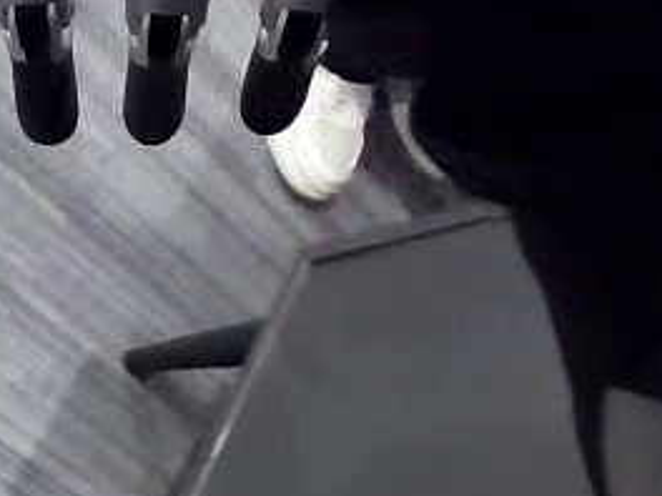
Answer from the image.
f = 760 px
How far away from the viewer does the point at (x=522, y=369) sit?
0.343 metres.
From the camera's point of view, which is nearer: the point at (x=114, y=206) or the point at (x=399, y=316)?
The point at (x=399, y=316).
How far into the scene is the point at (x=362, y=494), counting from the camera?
0.356 metres.
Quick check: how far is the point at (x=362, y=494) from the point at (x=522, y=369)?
0.092 metres.
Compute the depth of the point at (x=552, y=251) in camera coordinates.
0.065 metres.
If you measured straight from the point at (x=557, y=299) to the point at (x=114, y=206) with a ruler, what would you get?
0.684 metres.
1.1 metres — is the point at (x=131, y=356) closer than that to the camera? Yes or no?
Yes.
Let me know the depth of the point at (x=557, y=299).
0.068 metres.
